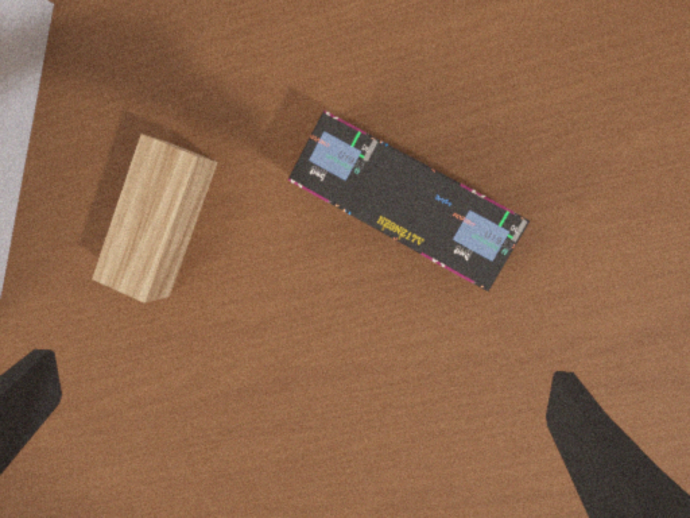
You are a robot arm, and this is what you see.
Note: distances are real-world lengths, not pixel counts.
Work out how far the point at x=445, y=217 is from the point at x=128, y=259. 11.5 centimetres.
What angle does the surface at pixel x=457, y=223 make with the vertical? 90°.
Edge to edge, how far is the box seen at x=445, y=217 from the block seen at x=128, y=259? 3.4 centimetres.
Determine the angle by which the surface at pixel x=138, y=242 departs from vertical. 90°.
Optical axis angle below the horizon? 80°.
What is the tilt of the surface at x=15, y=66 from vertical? 0°.
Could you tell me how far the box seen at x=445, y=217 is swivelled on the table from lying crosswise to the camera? 29°.
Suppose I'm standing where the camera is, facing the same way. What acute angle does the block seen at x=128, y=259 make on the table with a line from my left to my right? 68°.
